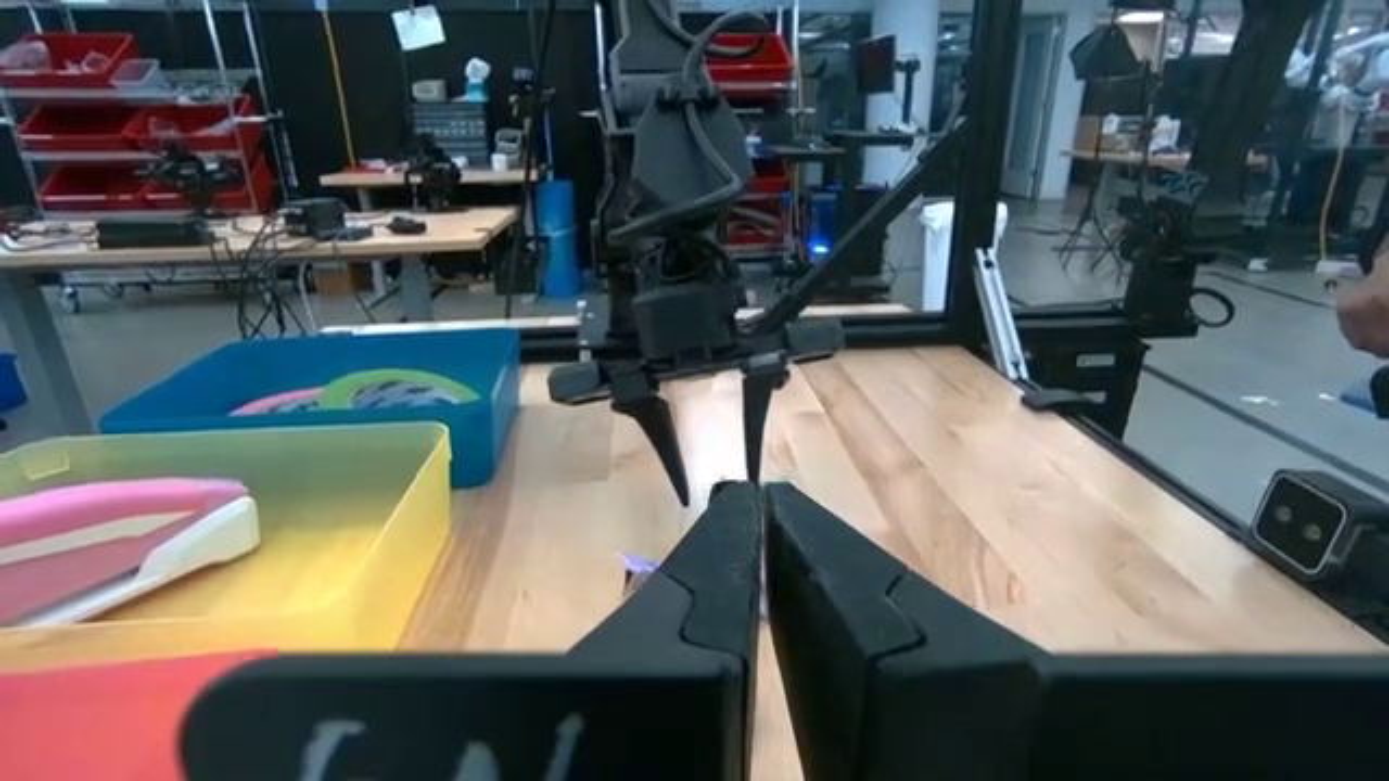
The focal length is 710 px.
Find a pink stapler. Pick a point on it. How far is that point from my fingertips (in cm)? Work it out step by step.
Where the fingertips would meet: at (765, 520), depth ≈ 11.0 cm
Pink stapler: at (103, 541), depth ≈ 35.7 cm
Forward = object depth - fingertip depth = 35.7 - 11.0 = 24.7 cm
Right of the fingertips ≈ -31.7 cm
Down from the fingertips ≈ 5.5 cm
Total distance = √(forward² + right² + down²) = √(24.7² + (-31.7)² + 5.5²) = 40.6 cm
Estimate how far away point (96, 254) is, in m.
1.809
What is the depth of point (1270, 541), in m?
0.393
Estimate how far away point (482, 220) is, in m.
2.262
